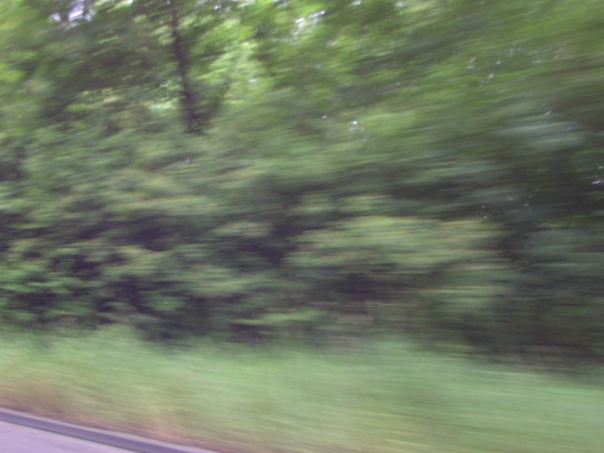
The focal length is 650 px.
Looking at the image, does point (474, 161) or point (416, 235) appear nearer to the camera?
point (416, 235)

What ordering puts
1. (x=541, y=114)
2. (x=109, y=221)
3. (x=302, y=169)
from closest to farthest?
(x=541, y=114), (x=302, y=169), (x=109, y=221)

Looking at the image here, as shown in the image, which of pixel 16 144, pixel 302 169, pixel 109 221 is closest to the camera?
pixel 302 169

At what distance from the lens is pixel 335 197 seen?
741 cm

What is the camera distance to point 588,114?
586 cm

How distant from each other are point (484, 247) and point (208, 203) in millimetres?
2922

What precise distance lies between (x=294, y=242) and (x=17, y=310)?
4216 mm

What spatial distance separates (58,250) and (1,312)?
5.02 ft

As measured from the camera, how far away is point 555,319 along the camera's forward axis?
7.70 m

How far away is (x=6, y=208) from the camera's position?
9.17 metres

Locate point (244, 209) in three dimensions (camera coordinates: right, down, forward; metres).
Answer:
(-0.69, -0.20, 7.92)

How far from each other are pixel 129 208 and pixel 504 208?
460 cm

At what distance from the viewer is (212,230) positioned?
31.1ft

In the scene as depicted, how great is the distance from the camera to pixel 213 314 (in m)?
8.16

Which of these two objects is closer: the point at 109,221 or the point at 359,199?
the point at 359,199

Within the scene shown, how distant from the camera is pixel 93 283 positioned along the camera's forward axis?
28.8ft

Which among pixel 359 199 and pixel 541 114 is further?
pixel 359 199

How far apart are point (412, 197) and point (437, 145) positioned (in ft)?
3.61

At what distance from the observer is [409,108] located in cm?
685

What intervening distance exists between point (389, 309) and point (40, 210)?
493 centimetres

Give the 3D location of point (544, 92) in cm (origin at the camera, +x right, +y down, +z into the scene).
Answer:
(208, -113, 641)

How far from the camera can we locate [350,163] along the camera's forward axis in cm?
713

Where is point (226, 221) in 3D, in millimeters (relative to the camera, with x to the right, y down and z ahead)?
(-922, -62, 7956)
